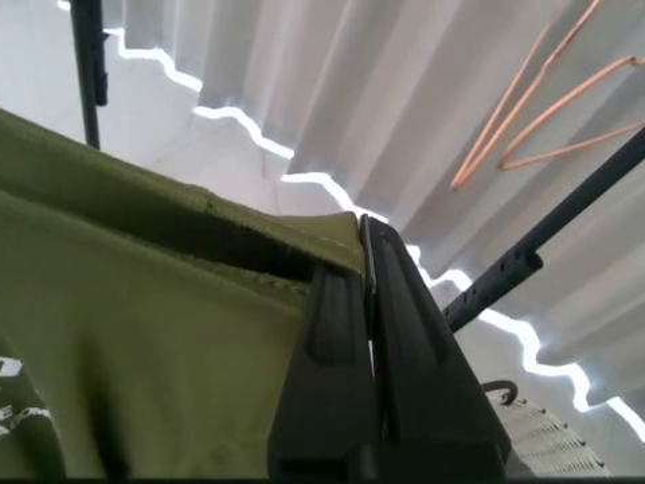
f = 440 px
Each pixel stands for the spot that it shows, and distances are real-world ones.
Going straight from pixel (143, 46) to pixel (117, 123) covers 42 cm.
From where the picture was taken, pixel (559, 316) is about 129 cm away.
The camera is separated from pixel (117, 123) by 139 cm.
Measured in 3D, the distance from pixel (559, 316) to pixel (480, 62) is 78 cm.
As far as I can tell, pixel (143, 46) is 162 cm from the camera.
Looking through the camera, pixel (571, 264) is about 118 cm away.
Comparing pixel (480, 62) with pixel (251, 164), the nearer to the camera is pixel (480, 62).
